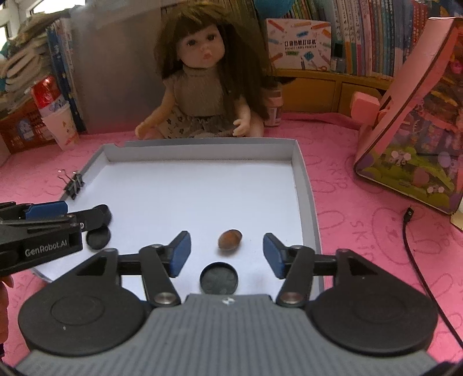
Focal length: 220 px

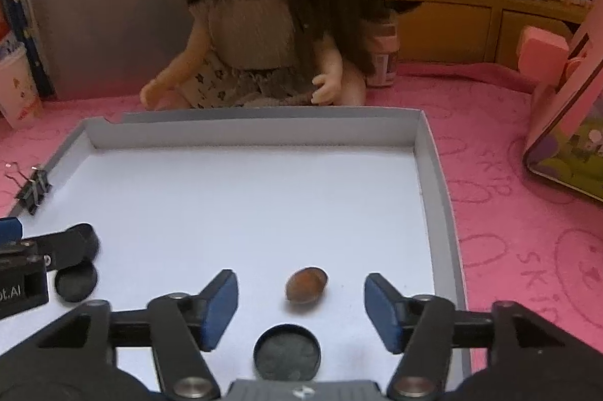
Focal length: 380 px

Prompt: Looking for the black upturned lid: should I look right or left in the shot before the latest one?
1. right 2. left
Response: 2. left

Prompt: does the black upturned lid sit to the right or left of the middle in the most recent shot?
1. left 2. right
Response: 1. left

